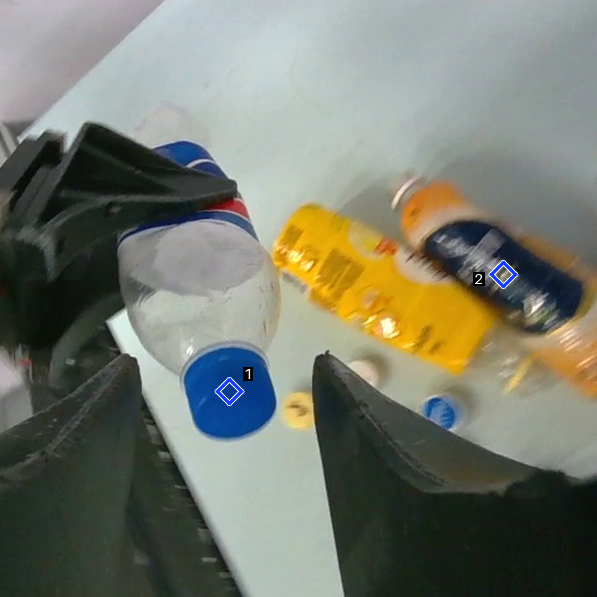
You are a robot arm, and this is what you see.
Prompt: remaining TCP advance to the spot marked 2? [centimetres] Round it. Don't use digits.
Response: Sixteen centimetres.

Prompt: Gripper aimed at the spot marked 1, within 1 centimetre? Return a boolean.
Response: False

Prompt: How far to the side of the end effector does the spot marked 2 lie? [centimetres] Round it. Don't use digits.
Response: Eighteen centimetres to the right.

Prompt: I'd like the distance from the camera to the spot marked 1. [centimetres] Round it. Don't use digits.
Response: Eighteen centimetres.

